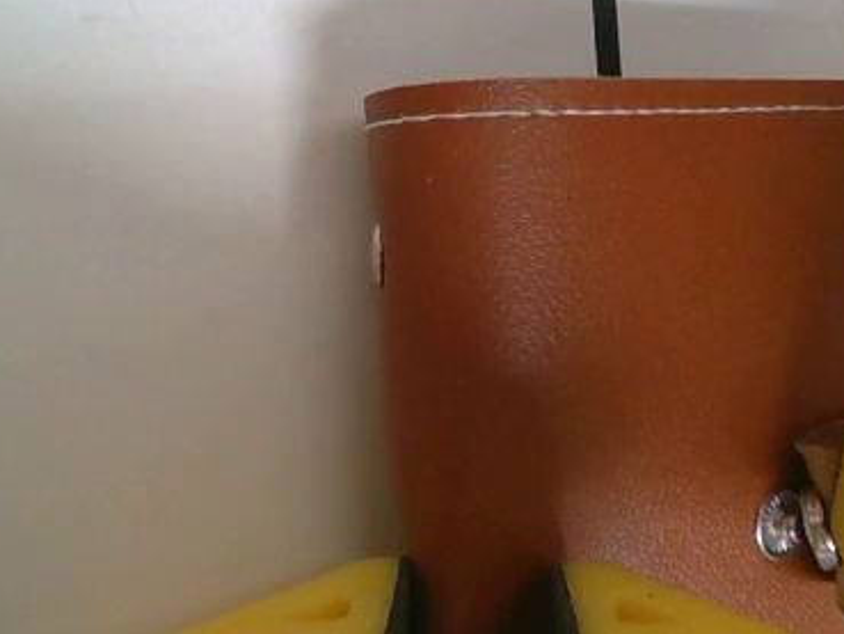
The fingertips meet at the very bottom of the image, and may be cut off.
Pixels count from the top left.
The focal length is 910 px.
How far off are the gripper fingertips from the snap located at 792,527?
3.7 cm
